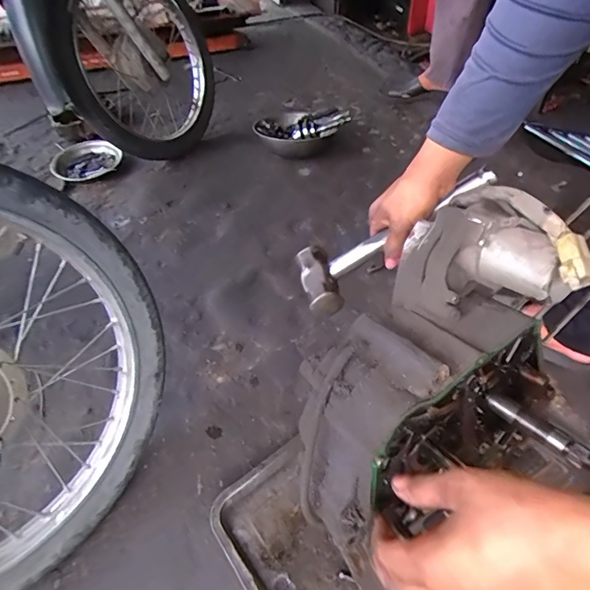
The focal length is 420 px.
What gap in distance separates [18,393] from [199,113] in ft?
3.88

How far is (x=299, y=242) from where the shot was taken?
3.378 feet

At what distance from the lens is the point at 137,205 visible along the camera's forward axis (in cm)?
116.8

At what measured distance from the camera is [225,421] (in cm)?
71.1

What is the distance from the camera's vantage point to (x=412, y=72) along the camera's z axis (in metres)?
1.84

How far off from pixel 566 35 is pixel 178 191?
1027mm

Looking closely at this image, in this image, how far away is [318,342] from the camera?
812 millimetres

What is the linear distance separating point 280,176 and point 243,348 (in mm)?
589

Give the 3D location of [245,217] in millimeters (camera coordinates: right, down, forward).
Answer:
(-134, -208, 1128)

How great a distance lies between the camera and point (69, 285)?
1.769 feet

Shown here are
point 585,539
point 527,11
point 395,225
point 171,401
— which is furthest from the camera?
point 171,401

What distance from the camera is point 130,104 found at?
124.1 centimetres

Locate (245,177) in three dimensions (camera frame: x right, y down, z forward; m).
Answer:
(-0.147, -0.349, 1.254)

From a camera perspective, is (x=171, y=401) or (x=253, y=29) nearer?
(x=171, y=401)

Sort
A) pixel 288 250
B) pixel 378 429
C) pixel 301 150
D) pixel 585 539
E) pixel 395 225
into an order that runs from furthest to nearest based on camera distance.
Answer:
pixel 301 150, pixel 288 250, pixel 395 225, pixel 378 429, pixel 585 539

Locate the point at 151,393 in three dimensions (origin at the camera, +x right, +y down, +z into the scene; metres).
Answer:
(-0.215, 0.147, 0.628)

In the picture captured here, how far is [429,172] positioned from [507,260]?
0.17 metres

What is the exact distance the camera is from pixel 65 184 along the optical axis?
4.115 ft

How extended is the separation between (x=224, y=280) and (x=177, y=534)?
0.51m

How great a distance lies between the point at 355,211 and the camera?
107.3cm

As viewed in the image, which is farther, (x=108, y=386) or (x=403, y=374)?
(x=108, y=386)

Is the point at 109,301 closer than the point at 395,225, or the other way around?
the point at 395,225

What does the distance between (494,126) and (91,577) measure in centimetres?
73.1
